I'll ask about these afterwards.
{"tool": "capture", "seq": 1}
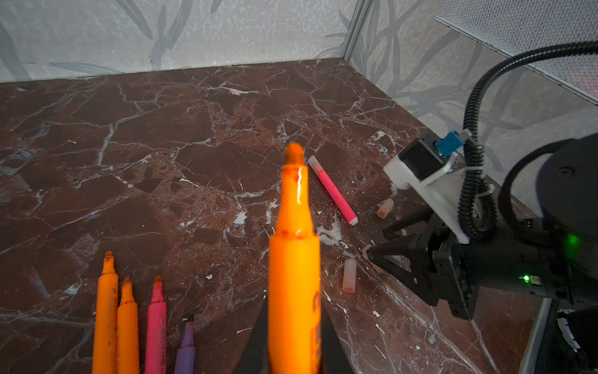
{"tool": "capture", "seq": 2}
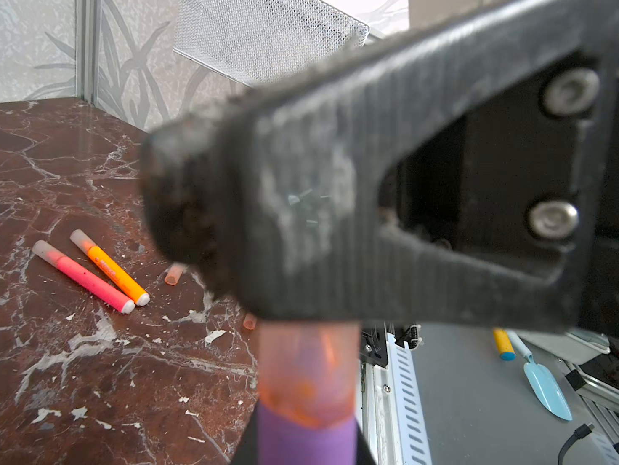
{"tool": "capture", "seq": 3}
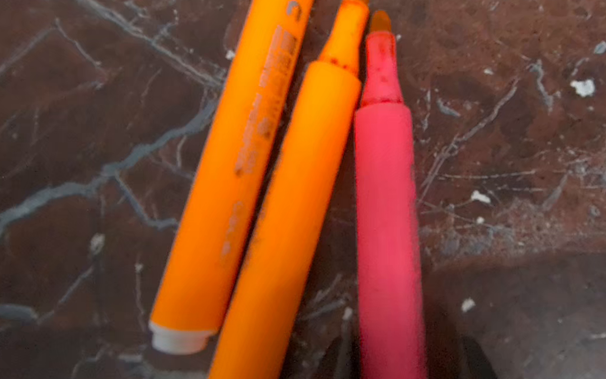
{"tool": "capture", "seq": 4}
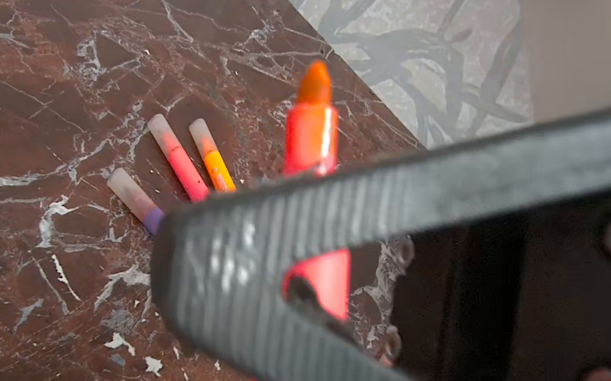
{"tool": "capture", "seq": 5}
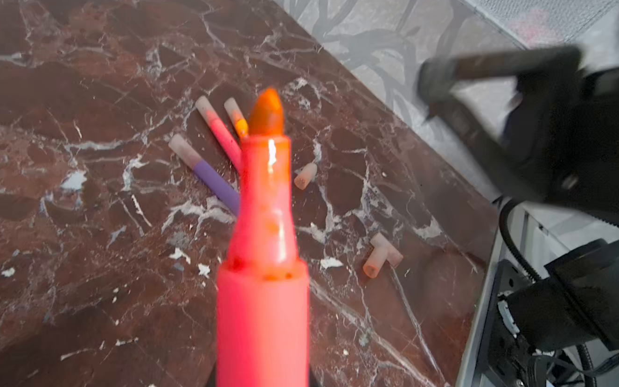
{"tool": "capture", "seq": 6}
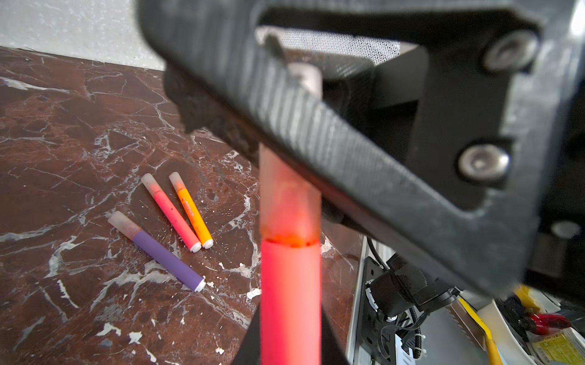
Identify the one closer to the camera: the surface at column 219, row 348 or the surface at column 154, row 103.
surface at column 219, row 348
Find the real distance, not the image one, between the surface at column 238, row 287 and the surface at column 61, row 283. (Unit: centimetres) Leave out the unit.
17.1
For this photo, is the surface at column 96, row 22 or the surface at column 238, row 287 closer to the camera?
surface at column 238, row 287
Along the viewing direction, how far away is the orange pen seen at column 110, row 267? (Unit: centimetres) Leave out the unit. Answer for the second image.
33.5
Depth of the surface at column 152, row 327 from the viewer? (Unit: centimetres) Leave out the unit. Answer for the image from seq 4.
24.4
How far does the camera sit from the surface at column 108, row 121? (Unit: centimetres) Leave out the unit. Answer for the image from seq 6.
34.8
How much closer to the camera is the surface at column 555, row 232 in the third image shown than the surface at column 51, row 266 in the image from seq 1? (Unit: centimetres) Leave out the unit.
11.8
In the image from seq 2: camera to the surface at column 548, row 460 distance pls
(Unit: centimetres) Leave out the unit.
40.5
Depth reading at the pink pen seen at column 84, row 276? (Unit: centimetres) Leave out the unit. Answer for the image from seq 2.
31.3
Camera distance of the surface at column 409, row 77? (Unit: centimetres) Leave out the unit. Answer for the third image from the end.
72.9
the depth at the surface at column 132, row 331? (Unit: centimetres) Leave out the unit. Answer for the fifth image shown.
19.7
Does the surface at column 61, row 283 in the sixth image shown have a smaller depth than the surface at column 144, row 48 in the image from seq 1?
Yes
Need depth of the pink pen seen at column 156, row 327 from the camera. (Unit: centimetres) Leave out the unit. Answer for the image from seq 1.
19.5
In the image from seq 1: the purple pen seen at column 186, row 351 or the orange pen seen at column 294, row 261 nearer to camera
orange pen
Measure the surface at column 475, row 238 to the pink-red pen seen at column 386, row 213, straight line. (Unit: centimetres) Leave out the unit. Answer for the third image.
2.7
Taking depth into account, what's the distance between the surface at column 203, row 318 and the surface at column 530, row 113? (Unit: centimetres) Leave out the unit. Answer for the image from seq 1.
73.1
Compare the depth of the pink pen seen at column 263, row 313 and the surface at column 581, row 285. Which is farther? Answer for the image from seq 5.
surface at column 581, row 285
